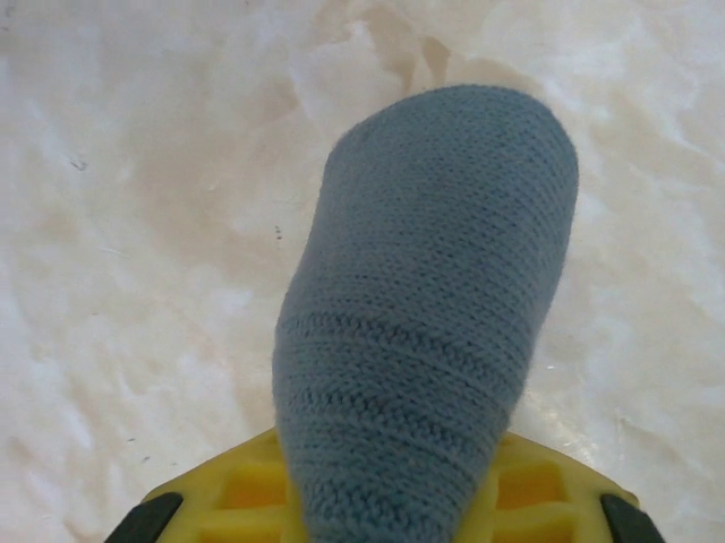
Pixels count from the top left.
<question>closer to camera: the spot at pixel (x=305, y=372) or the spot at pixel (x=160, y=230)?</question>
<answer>The spot at pixel (x=305, y=372)</answer>
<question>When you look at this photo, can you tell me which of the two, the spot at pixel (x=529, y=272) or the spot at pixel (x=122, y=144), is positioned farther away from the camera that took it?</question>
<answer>The spot at pixel (x=122, y=144)</answer>
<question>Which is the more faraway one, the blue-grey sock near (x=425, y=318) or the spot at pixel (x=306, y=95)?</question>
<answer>The spot at pixel (x=306, y=95)</answer>
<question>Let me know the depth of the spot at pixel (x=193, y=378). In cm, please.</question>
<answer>About 14.4 centimetres</answer>
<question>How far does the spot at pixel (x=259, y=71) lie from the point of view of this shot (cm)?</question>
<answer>About 14.0 centimetres</answer>
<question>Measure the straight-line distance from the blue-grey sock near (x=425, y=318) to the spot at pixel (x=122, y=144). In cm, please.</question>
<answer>About 13.3 centimetres</answer>
